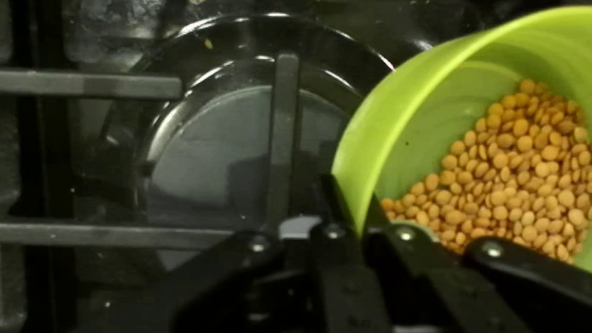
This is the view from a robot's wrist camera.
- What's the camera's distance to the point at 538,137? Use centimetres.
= 20.6
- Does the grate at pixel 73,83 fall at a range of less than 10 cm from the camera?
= No
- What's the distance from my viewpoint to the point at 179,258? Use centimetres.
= 23.8
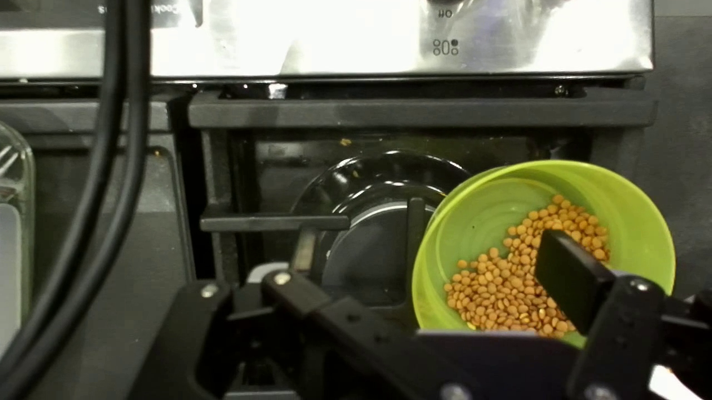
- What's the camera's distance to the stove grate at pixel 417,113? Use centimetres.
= 21.3
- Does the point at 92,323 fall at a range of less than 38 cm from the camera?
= Yes
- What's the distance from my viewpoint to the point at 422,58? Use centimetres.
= 22.6
